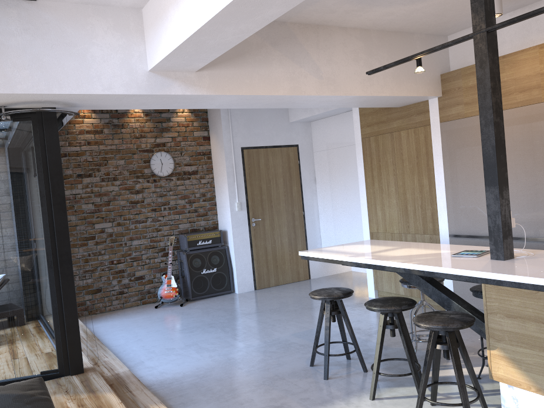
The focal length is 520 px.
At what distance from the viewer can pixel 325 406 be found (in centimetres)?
348

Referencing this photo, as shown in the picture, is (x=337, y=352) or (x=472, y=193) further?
(x=472, y=193)

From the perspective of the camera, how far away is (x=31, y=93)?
3.39m

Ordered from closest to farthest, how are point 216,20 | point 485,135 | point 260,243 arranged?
point 216,20 → point 485,135 → point 260,243

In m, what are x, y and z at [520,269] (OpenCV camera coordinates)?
(1.39, 0.37, 2.93)

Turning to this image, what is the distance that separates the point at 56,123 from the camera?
3937 mm

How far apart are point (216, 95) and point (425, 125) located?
2498 millimetres

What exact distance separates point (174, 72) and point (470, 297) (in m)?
3.59

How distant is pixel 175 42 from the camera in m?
3.26

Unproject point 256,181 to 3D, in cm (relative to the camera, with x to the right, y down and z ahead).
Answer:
(-23, -34, 776)

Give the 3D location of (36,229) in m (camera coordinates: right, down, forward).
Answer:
(-1.79, 0.19, 3.94)

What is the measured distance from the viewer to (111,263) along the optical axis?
7.14m

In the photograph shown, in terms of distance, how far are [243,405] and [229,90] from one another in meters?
2.36

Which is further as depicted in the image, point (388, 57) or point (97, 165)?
point (97, 165)

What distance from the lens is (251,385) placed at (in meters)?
3.98

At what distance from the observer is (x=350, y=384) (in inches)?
150

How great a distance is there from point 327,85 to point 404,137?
1.59 m

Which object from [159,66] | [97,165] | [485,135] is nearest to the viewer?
[485,135]

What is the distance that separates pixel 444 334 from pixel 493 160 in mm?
1106

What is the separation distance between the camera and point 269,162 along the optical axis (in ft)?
25.8

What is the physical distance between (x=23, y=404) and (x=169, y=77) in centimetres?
240

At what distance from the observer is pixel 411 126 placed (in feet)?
18.7
